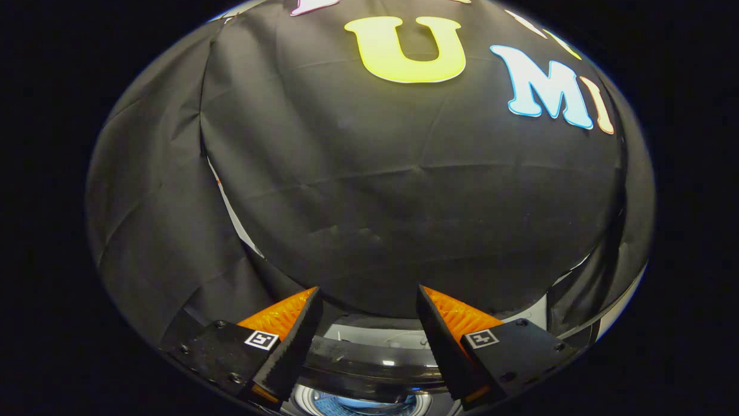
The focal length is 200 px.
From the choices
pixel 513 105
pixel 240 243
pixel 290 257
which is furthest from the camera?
pixel 290 257

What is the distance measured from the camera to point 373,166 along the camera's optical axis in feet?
1.736

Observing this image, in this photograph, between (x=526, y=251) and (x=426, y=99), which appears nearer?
(x=426, y=99)

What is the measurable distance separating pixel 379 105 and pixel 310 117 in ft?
0.600

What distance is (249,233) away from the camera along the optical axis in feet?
1.964

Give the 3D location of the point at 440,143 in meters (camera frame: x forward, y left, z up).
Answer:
(0.479, -0.191, 0.200)

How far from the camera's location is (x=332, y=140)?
494mm

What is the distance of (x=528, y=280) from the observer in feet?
2.071

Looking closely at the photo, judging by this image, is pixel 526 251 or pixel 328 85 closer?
pixel 328 85

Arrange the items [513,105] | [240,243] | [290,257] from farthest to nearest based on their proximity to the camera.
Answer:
1. [290,257]
2. [240,243]
3. [513,105]

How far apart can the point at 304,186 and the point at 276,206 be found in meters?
0.121

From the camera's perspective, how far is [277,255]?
662 mm

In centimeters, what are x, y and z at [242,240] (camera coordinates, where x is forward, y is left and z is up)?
(56.1, 43.7, -12.2)

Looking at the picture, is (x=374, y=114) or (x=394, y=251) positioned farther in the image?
(x=394, y=251)

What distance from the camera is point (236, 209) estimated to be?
0.540 metres

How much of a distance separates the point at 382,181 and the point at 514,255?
61.1 cm

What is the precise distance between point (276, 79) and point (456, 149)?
551 mm

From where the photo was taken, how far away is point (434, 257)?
65.7cm

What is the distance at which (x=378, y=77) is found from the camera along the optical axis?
0.406 meters

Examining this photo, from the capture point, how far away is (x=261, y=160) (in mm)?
490

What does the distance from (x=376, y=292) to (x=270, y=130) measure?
0.790m

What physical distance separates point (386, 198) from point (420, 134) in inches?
9.13

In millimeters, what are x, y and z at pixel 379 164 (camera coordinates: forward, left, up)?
(526, -26, 136)
